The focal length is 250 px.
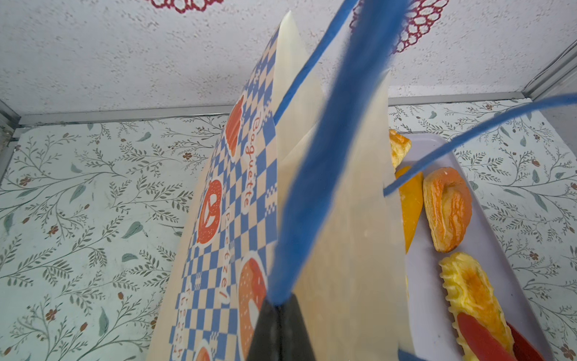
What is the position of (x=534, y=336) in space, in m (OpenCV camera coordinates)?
(0.355, 0.209, 0.376)

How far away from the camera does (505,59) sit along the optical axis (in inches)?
21.96

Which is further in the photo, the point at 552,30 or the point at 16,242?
the point at 552,30

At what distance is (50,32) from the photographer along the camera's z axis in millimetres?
353

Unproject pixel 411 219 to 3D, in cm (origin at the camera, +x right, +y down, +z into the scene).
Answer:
(18.7, 5.5, 38.3)

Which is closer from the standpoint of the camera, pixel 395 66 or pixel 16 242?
pixel 16 242

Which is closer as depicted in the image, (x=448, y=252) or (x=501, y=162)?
(x=448, y=252)

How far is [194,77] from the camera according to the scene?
0.468 metres

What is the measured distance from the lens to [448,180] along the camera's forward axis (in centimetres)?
41.7

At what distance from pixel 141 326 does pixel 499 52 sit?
82.2cm

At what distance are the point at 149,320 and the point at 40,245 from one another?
20.2 cm

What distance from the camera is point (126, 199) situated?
403 mm

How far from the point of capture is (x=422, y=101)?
579mm

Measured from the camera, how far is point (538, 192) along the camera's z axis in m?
0.495

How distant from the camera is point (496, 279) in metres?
0.406

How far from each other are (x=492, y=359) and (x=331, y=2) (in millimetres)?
503

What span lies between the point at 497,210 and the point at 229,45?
1.855 ft
